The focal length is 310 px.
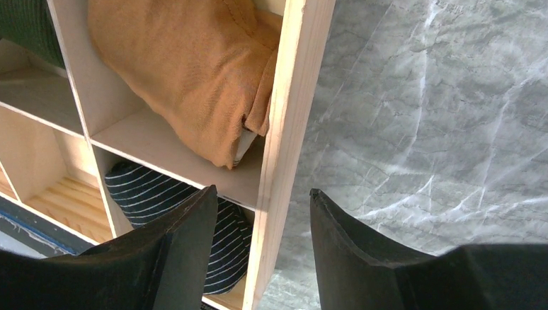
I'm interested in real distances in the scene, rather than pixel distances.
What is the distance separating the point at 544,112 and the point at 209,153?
0.146 m

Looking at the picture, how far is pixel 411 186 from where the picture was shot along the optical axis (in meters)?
0.166

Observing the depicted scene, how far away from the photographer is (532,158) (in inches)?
5.35

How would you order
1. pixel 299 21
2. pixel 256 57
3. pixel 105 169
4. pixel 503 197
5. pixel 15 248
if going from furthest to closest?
pixel 15 248 > pixel 105 169 > pixel 503 197 > pixel 256 57 > pixel 299 21

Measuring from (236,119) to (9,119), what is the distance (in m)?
0.217

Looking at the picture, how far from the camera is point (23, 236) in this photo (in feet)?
1.439

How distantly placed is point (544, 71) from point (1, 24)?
0.801 ft

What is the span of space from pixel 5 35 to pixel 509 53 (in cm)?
23.3

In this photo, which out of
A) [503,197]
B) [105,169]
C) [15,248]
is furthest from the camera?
[15,248]

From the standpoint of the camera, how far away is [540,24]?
113 mm

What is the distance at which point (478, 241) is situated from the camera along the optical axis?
167 millimetres

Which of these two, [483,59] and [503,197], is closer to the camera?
[483,59]

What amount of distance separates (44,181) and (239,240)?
206 millimetres

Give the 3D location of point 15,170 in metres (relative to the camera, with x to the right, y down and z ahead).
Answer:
(-0.211, 0.013, 0.248)

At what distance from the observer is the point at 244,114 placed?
0.390 feet

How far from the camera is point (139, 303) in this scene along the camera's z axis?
0.213 ft

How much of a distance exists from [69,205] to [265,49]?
0.793ft

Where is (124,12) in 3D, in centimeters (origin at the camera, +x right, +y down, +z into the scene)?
(-6.4, -6.1, 13.0)

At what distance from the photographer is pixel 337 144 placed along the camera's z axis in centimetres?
17.0

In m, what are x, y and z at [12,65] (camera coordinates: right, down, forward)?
(-0.190, -0.065, 0.220)

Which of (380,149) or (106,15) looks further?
(380,149)

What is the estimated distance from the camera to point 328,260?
0.305ft
